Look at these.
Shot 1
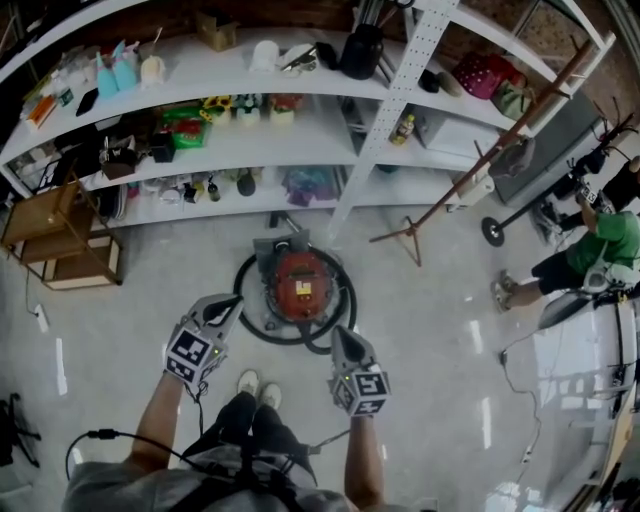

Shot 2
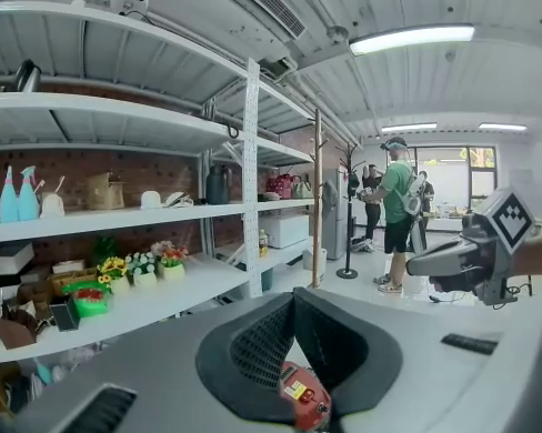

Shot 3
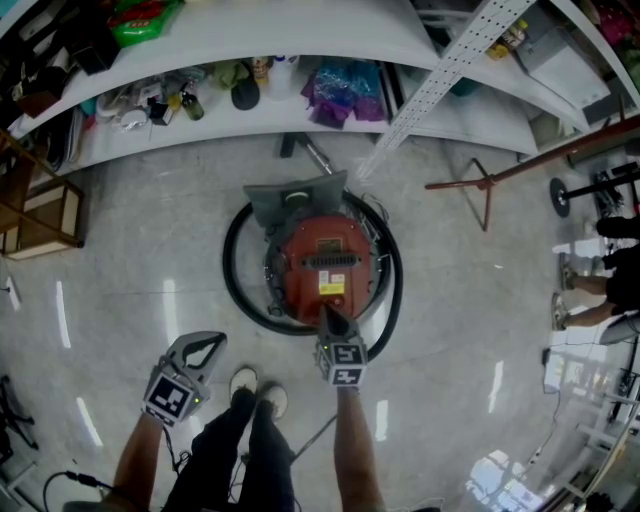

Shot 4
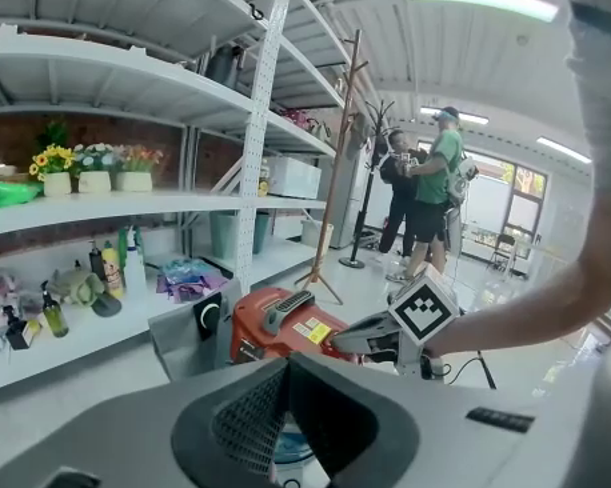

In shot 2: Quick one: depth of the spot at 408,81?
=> Depth: 164 centimetres.
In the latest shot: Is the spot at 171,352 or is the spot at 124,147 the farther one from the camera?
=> The spot at 124,147 is farther.
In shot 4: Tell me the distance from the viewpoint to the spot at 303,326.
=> 37 centimetres from the camera.
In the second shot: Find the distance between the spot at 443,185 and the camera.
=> I'd estimate 338 centimetres.
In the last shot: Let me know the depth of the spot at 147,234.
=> Its depth is about 102 centimetres.
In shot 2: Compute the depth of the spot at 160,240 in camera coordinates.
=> 120 centimetres or so.
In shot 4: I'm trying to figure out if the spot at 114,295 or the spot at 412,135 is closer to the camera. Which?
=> Going with the spot at 114,295.
